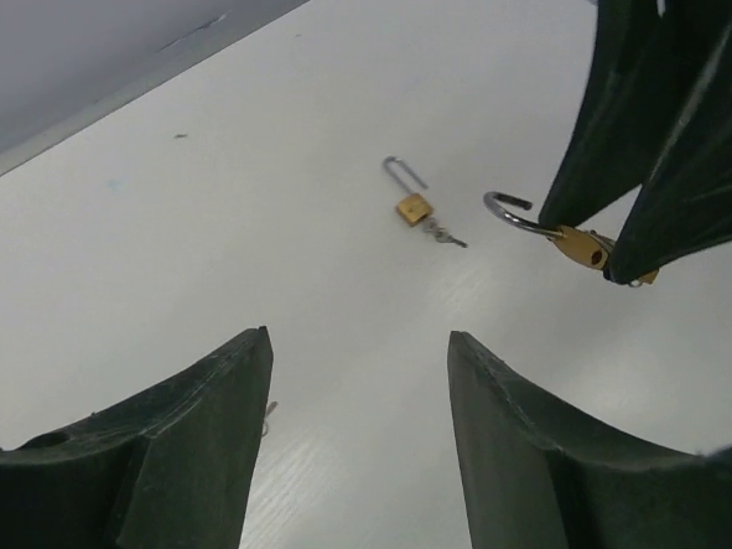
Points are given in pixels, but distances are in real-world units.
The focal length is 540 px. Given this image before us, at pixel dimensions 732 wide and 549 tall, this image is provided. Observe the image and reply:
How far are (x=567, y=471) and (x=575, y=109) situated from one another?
26.39 inches

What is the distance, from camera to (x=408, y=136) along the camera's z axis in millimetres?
590

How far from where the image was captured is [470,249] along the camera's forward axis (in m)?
0.54

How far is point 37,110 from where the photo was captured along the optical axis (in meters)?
0.54

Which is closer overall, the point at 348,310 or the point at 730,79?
the point at 730,79

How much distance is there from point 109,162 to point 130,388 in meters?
0.23

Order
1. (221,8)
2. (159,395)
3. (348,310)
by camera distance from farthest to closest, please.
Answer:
1. (221,8)
2. (348,310)
3. (159,395)

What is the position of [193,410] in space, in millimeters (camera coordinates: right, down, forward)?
(-28, 23, 89)

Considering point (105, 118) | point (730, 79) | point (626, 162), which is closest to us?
point (730, 79)

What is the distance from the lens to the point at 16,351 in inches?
17.17

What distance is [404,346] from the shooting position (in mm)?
479

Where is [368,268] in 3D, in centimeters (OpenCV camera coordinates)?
(0.3, -0.6, 51.1)

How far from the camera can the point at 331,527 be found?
40.5 centimetres

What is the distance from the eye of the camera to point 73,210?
501 mm

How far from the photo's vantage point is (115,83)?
0.58 meters

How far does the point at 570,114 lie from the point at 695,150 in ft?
1.61

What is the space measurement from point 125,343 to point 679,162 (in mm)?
418

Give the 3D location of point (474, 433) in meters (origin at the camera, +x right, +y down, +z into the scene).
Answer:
(0.022, 0.031, 0.106)

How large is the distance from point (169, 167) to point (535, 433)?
1.714 feet

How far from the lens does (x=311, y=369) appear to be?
45.9 centimetres

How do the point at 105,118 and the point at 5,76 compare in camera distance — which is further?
the point at 105,118

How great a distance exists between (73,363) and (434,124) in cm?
42.9
